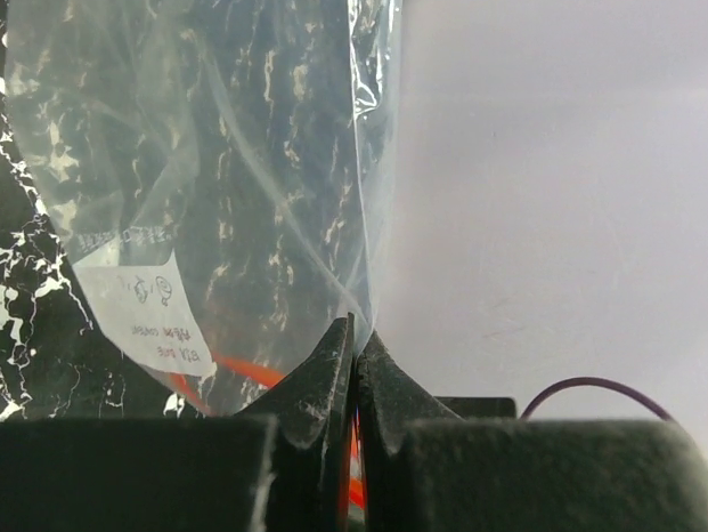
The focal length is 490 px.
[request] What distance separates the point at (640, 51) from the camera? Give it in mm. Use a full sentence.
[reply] In camera coordinates, the point at (640, 51) has a depth of 636 mm.
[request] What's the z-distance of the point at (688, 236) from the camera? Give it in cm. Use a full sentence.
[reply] From the lens, the point at (688, 236) is about 60.7 cm away.
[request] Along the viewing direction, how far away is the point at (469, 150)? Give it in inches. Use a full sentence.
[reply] The distance between the lens and the point at (469, 150) is 29.2 in.
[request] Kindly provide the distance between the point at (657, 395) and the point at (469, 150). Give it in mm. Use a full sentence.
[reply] The estimated distance from the point at (469, 150) to the point at (657, 395) is 421 mm.
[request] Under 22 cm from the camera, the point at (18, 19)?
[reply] no
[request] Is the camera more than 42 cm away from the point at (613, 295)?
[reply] yes
